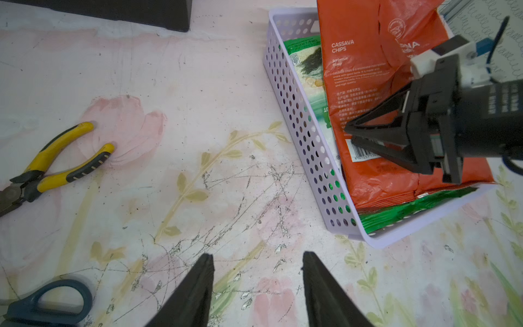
[request] How far should you strafe to line up with the basket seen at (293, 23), in metres?
[reply] 0.059 to the right
[request] Distance the end effector must still advance to come level with the basket, in metres?
[reply] 0.315
[request] Need to align with the chip bag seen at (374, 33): what's my horizontal and vertical correction, in metres?
[reply] 0.161 to the right, 0.119 up
[request] For the basket, give the up-or-down offset from the gripper's boresight in the wrist image. [metres]
[reply] 0.140 up
